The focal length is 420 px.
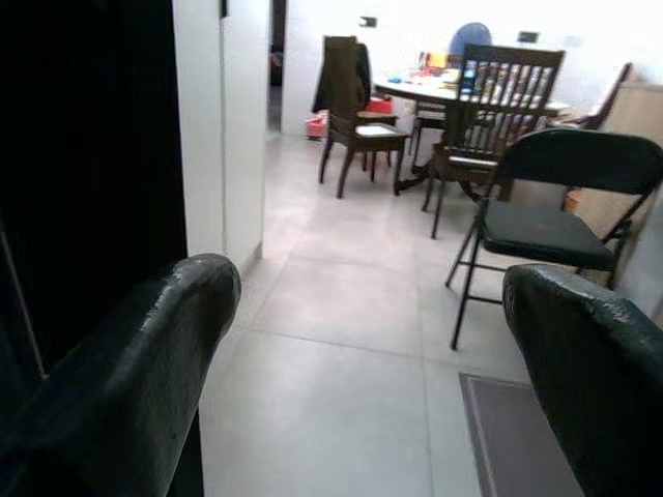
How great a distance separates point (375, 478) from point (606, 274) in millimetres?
870

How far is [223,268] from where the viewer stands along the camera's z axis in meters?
0.10

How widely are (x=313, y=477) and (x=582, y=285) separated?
941 mm

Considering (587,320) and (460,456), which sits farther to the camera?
(460,456)

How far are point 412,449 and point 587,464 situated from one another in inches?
38.99

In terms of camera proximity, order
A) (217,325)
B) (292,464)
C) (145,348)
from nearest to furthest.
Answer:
(145,348) < (217,325) < (292,464)

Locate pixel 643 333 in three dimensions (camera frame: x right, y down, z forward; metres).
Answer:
(0.047, 0.014, 0.063)

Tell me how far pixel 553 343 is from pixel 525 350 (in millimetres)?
13

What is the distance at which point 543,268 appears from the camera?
0.10 metres

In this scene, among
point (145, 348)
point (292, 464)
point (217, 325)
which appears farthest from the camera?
point (292, 464)

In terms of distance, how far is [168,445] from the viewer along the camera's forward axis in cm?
6.9

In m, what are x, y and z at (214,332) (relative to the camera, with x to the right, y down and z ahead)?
(-0.025, 0.020, 0.091)

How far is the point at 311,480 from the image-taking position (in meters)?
0.88

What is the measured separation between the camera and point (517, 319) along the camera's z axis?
100 mm

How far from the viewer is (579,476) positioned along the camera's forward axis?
0.258ft

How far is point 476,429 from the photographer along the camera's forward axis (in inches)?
39.92

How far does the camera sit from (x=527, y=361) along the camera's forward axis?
3.95 inches

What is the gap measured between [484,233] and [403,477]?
674mm

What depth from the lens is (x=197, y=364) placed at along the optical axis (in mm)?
81

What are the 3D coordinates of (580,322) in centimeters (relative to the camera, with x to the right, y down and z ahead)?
(4.5, 1.4, 7.5)

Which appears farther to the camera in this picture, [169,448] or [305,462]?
[305,462]

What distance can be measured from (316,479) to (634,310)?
950mm

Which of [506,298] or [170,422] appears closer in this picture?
[170,422]
